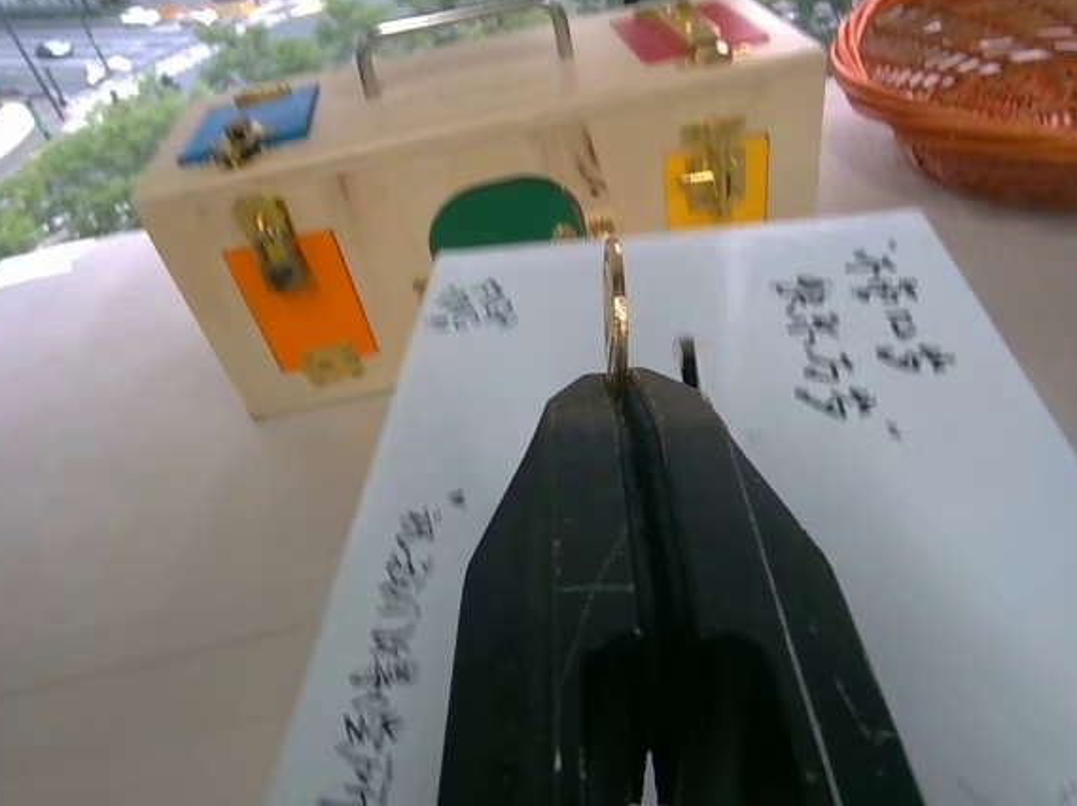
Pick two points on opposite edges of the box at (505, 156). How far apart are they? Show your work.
Physical size ≈ 28.0 cm
Edge pixels: (183, 290), (802, 34)
Apparent size = √((802 − 183)² + (290 − 34)²) = 670 px
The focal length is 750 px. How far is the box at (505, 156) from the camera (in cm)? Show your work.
Depth = focal length × physical size / apparent size = 750 × 28.0 / 670 = 31.3 cm
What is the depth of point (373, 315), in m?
0.33
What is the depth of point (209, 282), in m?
0.31
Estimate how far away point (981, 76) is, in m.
0.45
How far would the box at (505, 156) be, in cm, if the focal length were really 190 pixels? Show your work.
Depth = focal length × physical size / apparent size = 190 × 28.0 / 670 = 7.9 cm
